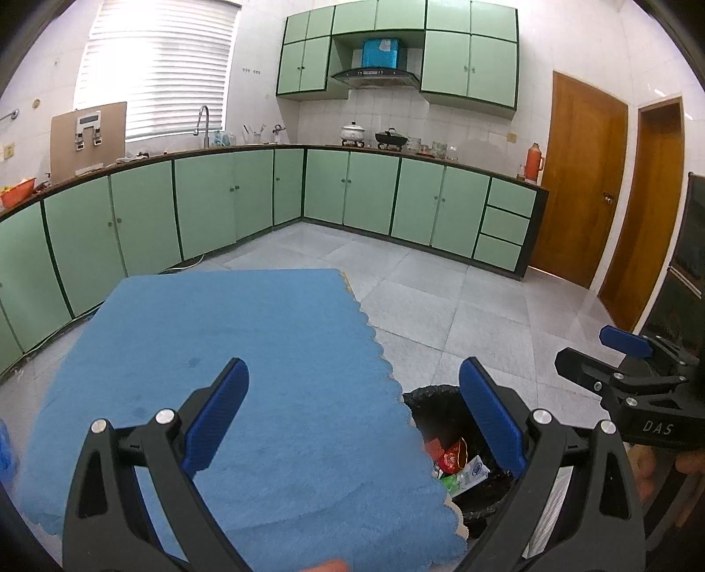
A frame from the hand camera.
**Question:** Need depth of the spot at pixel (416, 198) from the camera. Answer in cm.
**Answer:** About 200.4 centimeters.

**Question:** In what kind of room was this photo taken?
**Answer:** A kitchen

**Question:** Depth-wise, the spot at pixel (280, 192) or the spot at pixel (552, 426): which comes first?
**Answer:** The spot at pixel (552, 426), it seems.

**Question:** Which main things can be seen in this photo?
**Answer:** Green cabinets, a range hood, pots, a blue cloth-covered table, a lined trash bin, wooden doors and black grippers with blue pads are in view.

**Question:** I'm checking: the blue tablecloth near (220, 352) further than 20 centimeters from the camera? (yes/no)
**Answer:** Yes

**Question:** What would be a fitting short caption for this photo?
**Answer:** Robot grippers in a kitchen

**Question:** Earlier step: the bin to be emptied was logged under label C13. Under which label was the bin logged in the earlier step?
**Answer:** C13

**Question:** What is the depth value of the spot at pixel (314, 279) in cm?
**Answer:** The depth is 53.0 centimeters.

